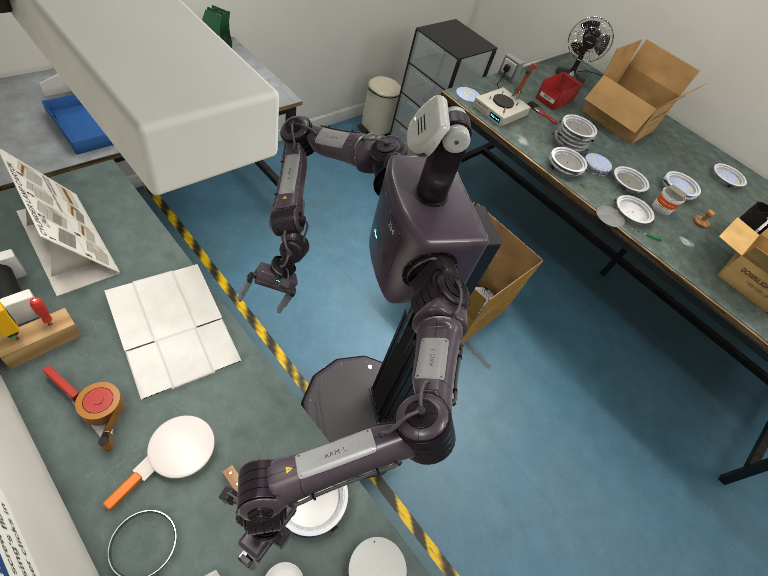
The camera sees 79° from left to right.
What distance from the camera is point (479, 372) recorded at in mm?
2587

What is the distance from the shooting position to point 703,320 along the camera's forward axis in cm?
319.7

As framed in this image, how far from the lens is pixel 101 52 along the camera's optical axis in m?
0.25

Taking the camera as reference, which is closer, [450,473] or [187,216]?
[450,473]

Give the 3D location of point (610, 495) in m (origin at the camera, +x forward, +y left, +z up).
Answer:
(2.320, -1.123, -1.029)

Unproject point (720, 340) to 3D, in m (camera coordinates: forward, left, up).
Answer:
(2.849, -2.049, -0.320)

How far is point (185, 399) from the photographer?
1383 millimetres

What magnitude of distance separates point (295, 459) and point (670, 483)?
2446 millimetres

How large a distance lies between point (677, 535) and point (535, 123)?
2271 mm

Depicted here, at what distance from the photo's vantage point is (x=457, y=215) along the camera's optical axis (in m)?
1.02

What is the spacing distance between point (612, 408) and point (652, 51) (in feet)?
6.96

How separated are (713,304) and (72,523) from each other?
98.63 inches

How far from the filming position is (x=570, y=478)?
7.643 feet

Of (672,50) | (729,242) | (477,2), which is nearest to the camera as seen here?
(729,242)

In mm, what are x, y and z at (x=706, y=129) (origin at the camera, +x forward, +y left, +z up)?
(3013, -2077, 1021)

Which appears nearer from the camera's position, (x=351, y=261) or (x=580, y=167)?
(x=580, y=167)

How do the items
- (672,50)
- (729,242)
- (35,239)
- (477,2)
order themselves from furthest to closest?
(477,2)
(672,50)
(729,242)
(35,239)

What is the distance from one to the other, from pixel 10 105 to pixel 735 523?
12.749ft

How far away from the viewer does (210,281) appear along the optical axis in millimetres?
2581

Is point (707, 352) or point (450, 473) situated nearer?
point (450, 473)

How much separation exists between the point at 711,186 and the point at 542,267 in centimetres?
104.6

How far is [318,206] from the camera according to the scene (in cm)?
309.3

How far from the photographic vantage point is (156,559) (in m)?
1.14
